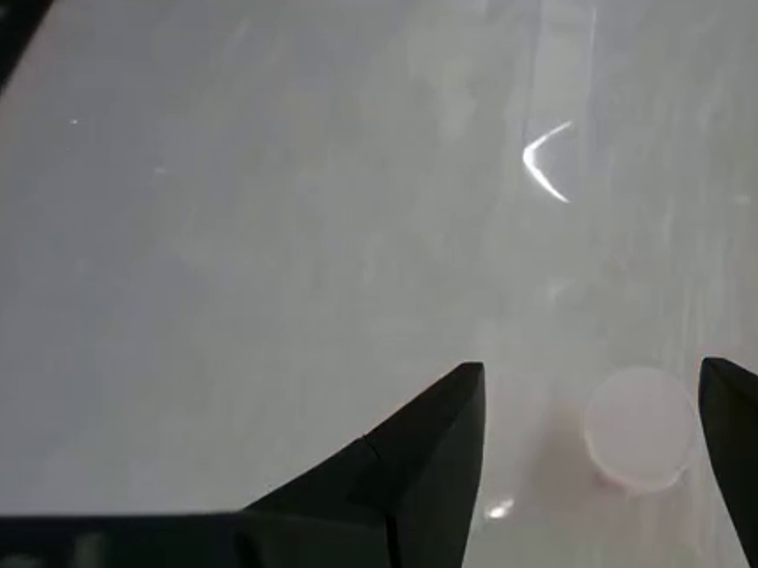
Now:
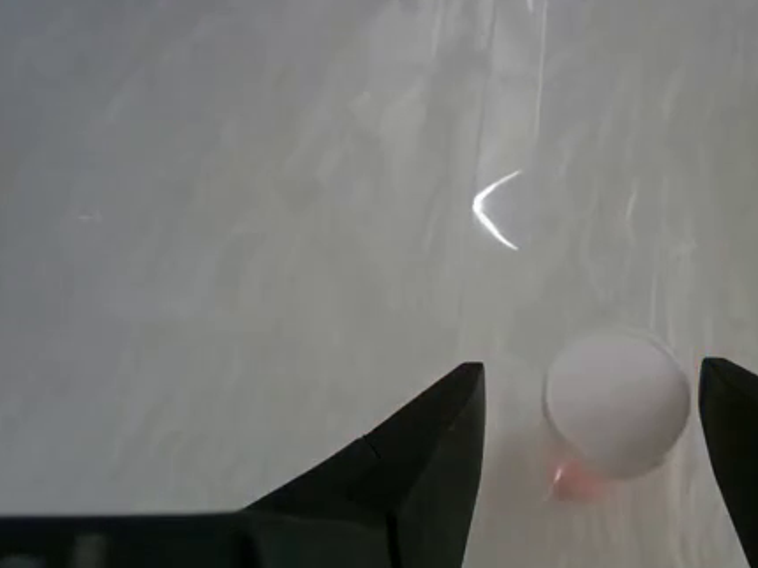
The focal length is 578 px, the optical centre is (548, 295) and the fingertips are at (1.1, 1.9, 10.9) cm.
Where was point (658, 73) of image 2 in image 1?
[703, 76]
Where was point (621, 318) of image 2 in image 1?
[654, 320]
